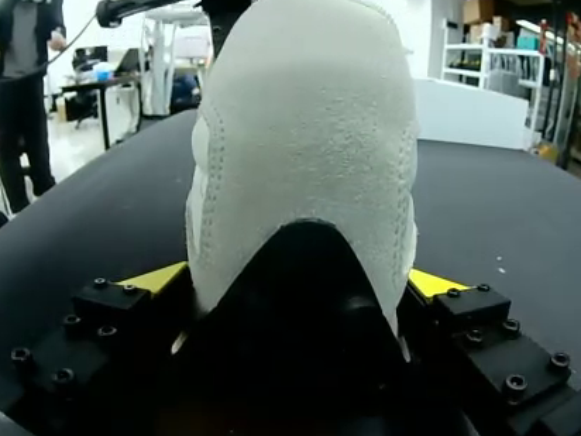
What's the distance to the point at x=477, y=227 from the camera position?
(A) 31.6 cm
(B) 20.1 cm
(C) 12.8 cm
(B) 20.1 cm
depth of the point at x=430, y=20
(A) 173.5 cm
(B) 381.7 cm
(B) 381.7 cm
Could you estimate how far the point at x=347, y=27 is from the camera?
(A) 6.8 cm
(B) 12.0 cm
(A) 6.8 cm
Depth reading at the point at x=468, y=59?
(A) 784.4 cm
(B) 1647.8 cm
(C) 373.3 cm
(C) 373.3 cm
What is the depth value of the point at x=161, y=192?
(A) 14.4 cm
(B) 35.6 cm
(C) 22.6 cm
(C) 22.6 cm
